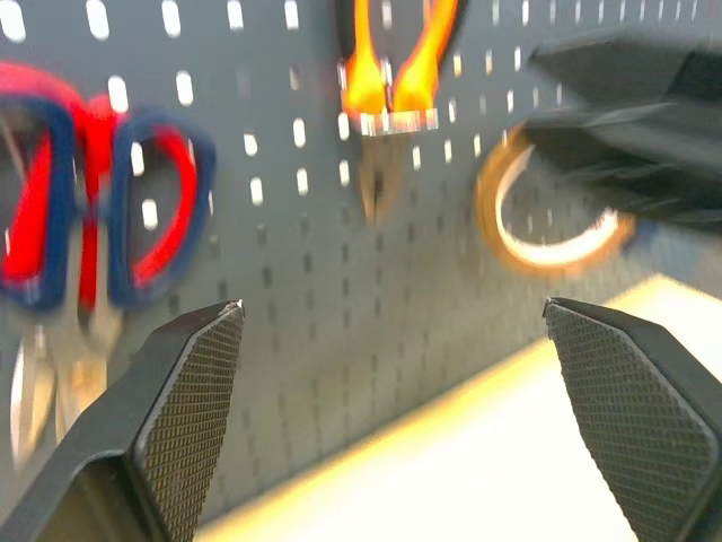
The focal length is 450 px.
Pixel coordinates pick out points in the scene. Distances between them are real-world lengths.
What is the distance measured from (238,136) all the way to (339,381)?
6.44 inches

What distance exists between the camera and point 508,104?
24.5 centimetres

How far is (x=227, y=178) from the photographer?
7.31 inches

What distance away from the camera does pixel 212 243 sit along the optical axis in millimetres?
193

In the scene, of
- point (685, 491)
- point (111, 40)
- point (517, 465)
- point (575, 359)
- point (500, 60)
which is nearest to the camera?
point (685, 491)

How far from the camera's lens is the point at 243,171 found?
188 mm

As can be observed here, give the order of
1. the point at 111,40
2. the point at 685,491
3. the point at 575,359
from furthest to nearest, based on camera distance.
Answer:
1. the point at 111,40
2. the point at 575,359
3. the point at 685,491

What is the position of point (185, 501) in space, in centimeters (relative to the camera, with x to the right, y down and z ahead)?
(-2.7, 3.6, 6.9)

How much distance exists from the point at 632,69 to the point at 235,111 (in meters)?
0.142

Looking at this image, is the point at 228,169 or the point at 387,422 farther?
the point at 387,422

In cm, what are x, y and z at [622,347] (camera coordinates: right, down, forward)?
(4.6, 1.3, 7.7)

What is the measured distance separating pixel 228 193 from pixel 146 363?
0.129 m

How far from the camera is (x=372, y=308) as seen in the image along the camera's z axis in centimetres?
26.5

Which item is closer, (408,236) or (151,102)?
(151,102)

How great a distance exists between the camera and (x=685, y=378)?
0.066 metres

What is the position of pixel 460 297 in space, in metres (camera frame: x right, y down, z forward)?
(0.068, 0.017, 0.302)

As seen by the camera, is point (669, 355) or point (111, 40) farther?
point (111, 40)

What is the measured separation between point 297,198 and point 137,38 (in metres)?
0.086

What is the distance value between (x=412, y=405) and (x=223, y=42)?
25.8 cm

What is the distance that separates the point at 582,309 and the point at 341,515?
22.3 centimetres

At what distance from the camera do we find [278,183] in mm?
198

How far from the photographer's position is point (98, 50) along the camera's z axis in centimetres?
15.1

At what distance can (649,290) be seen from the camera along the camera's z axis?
0.425 metres
